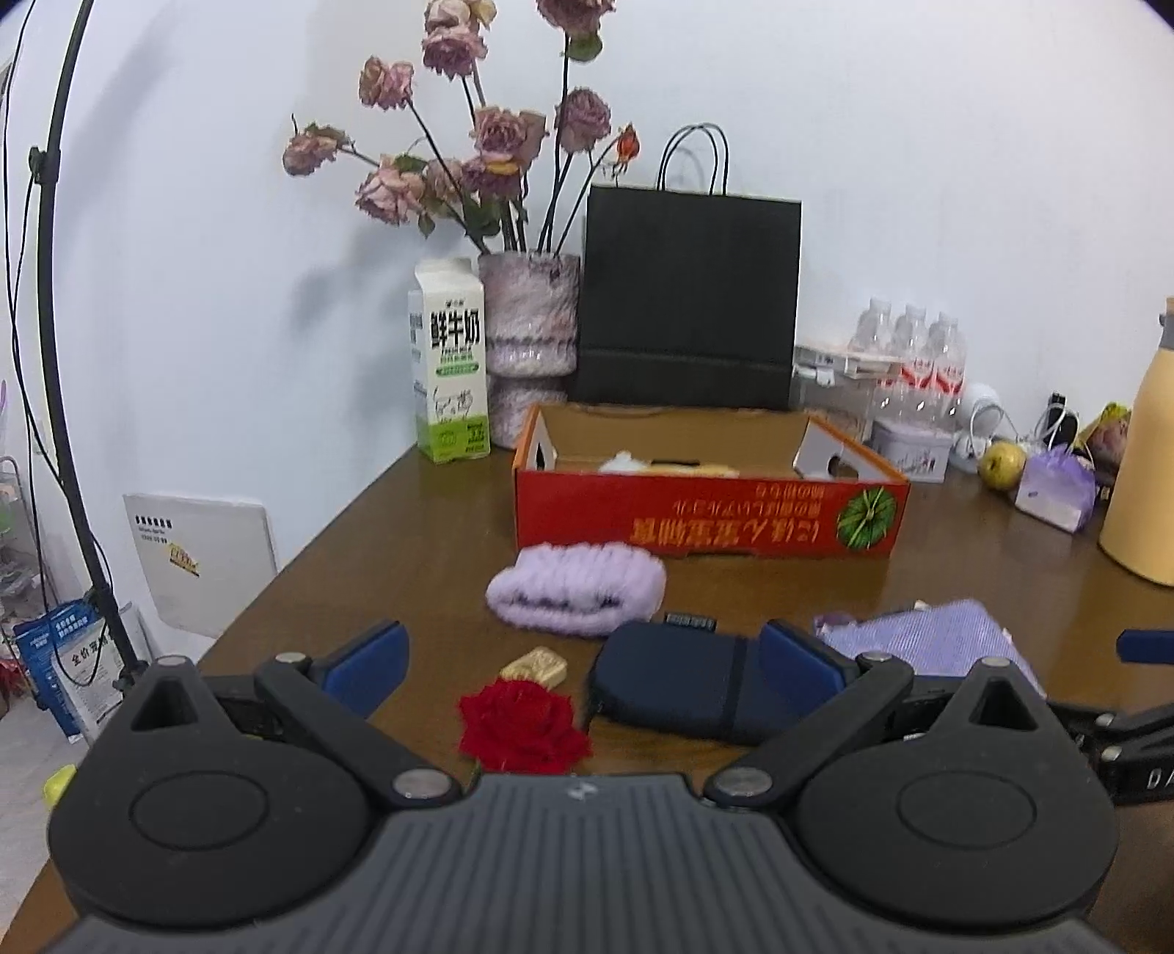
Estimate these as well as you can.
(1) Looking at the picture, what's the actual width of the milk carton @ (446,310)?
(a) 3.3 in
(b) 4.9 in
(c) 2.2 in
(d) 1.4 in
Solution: a
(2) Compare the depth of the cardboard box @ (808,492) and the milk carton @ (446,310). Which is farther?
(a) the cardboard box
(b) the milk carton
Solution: b
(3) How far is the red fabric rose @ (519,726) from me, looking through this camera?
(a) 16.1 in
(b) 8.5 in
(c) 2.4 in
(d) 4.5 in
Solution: b
